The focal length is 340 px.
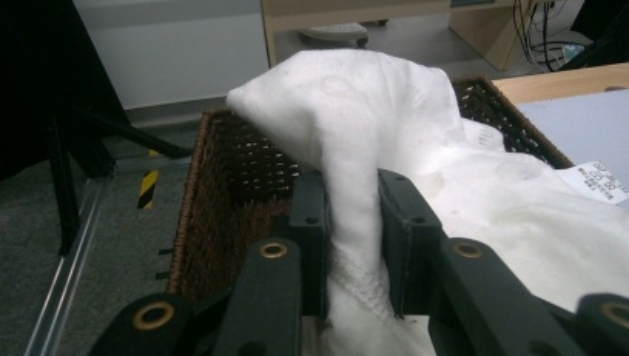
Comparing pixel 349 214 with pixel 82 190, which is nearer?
pixel 349 214

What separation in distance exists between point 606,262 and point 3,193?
1.620 m

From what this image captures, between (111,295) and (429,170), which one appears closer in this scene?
(429,170)

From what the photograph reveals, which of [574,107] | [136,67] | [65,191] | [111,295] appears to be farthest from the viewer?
[136,67]

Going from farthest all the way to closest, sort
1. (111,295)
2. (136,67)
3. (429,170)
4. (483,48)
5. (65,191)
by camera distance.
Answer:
1. (483,48)
2. (136,67)
3. (65,191)
4. (111,295)
5. (429,170)

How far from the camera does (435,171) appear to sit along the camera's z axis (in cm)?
14.1

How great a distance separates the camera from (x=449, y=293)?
0.064m

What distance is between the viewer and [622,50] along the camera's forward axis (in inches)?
51.93

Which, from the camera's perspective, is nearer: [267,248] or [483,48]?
[267,248]

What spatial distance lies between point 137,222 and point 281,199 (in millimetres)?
917

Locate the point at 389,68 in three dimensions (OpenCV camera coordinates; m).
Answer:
(0.027, -0.040, 0.122)

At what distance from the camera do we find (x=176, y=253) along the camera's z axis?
0.609 feet

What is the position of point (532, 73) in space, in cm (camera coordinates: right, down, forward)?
(111.8, -53.7, 170.0)

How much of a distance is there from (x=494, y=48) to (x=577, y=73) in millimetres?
1357

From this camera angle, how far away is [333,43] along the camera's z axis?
189.0 cm

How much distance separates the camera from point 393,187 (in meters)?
0.093

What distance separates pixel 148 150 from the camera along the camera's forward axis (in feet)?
4.356

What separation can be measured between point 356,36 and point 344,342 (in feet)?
6.437

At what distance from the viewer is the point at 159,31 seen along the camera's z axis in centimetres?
123.1

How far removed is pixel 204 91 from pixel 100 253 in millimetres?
756

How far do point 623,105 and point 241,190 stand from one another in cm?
53.7

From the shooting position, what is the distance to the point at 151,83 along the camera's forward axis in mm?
1356

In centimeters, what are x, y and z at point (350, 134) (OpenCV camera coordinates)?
(1.0, -1.2, 9.4)
